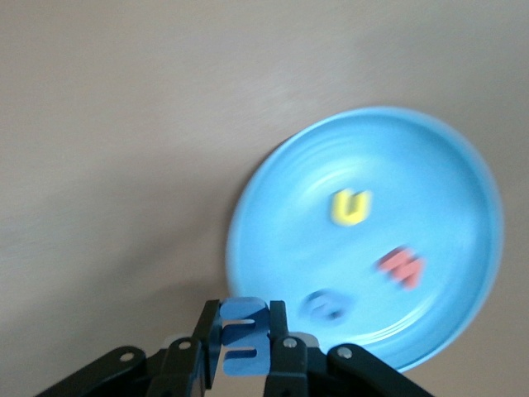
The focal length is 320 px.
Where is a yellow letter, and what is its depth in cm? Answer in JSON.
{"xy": [350, 207], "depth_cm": 23.4}
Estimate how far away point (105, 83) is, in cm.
21.0
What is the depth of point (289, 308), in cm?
24.1
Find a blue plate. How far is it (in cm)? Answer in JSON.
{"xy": [413, 165], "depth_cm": 23.6}
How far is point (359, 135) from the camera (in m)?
0.224
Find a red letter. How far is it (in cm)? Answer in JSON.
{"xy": [402, 266], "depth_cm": 24.5}
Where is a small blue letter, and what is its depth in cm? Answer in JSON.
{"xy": [245, 344], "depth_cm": 14.7}
